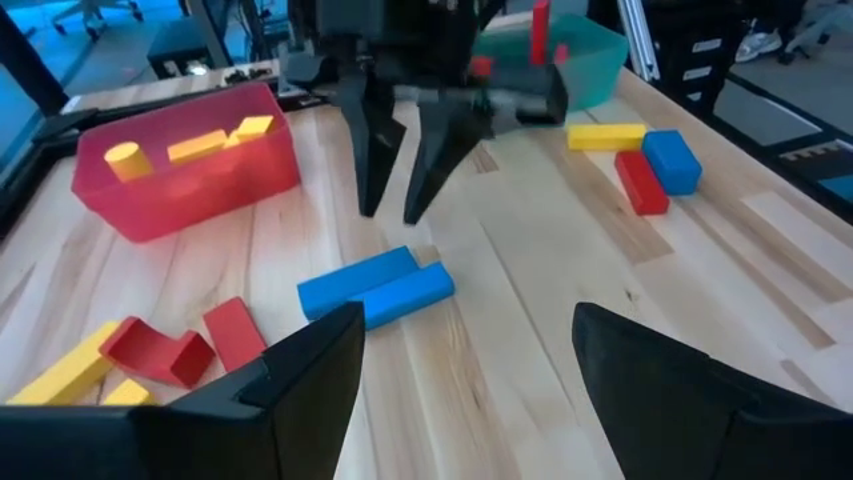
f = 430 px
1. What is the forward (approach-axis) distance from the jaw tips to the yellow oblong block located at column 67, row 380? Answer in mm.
About 139 mm
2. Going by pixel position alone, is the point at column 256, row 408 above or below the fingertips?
Below
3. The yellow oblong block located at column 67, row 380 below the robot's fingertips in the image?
Yes
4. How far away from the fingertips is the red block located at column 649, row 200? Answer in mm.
About 308 mm
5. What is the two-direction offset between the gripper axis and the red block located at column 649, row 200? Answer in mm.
Right: 172 mm; down: 33 mm
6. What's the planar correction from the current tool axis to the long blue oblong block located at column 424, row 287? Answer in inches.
Left: 0.6 in; down: 3.2 in
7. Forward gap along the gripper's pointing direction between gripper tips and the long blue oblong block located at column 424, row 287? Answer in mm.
About 190 mm
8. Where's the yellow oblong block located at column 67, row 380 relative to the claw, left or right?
Left
